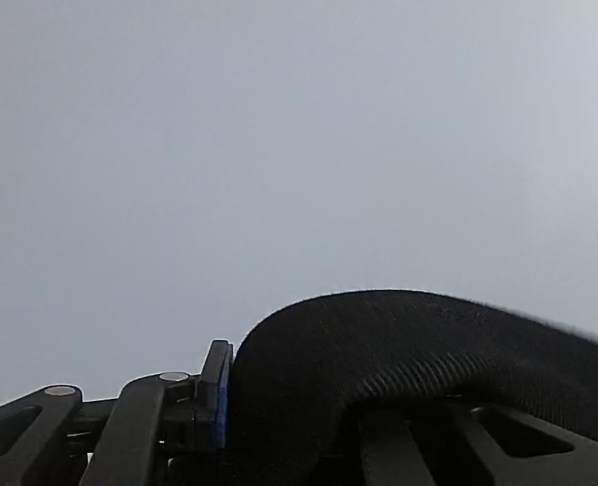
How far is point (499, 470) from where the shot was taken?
0.07 m

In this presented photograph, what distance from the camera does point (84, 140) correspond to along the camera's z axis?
498 millimetres

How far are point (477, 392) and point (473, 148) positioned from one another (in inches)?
18.59

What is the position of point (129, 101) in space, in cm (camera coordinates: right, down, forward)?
(-17.0, -14.4, 50.1)

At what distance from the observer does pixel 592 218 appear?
0.54 m

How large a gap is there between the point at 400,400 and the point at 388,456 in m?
0.02

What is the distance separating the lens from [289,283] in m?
0.53

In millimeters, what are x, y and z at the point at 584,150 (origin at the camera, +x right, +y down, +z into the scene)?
(330, -104, 535)

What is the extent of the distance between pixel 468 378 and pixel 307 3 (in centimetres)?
49.3

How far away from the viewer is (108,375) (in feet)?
1.70

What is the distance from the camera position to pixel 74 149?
19.59 inches

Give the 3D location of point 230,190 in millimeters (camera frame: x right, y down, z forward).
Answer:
(-67, -51, 512)

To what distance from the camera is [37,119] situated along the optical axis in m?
0.49

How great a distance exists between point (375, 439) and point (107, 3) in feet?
1.79

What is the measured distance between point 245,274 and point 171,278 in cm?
7.5

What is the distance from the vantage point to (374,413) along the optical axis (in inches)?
3.67

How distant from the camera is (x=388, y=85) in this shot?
0.52m

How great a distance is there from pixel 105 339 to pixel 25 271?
0.11 m
